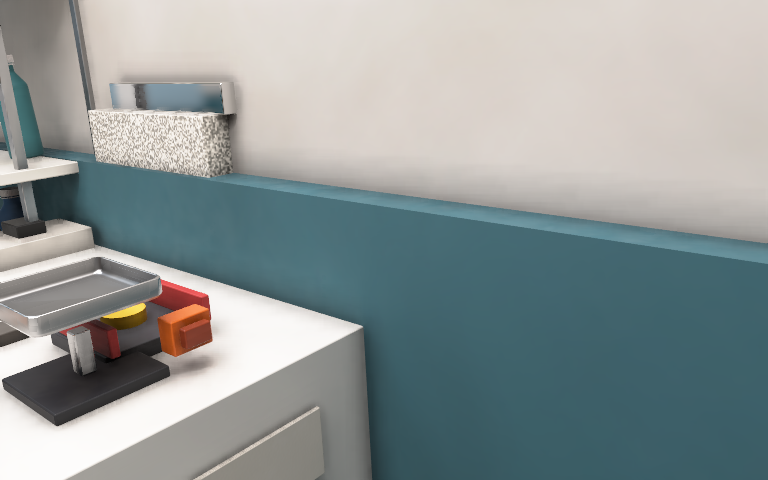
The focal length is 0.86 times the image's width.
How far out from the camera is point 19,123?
1009mm

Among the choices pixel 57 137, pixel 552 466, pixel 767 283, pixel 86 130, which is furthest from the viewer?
pixel 57 137

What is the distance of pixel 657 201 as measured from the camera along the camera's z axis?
0.542 metres

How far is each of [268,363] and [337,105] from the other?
0.295 meters

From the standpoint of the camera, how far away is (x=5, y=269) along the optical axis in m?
0.984

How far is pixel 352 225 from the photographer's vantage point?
0.703 meters

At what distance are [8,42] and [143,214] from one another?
21.76 inches

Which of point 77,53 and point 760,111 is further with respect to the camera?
point 77,53

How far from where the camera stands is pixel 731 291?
1.554 feet

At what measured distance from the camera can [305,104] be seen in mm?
777

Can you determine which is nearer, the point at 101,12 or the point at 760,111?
the point at 760,111

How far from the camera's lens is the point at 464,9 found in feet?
2.011

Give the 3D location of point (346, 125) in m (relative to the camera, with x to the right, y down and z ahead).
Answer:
(-0.042, -0.129, 0.743)

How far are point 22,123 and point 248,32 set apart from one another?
1.748ft

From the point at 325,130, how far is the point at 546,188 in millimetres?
282

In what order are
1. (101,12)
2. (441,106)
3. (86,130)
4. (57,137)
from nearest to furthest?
1. (441,106)
2. (101,12)
3. (86,130)
4. (57,137)

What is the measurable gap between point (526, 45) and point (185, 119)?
0.482 meters

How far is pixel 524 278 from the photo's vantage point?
582 mm

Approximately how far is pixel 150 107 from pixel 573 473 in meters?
0.738

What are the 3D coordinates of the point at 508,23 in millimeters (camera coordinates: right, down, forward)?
(111, -192, 588)

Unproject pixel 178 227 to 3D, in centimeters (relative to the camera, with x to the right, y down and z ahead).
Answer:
(-28.7, -1.7, 92.5)

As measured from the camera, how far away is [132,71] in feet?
3.271

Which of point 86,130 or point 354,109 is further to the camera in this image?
point 86,130
